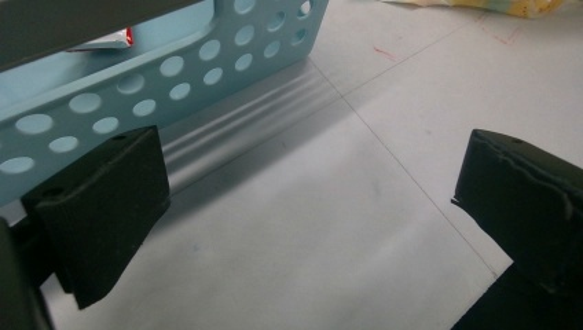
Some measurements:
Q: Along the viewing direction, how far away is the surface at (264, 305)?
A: Approximately 11 cm.
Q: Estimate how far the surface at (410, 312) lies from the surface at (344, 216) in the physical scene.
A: ~5 cm
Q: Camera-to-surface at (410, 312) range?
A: About 12 cm from the camera.
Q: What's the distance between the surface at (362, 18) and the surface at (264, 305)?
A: Around 17 cm.
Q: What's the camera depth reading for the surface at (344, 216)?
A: I'd estimate 13 cm.
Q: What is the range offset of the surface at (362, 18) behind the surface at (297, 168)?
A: About 4 cm.
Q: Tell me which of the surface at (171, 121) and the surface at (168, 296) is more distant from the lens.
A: I think the surface at (171, 121).
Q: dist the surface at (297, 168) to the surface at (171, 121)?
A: It comes to 6 cm.
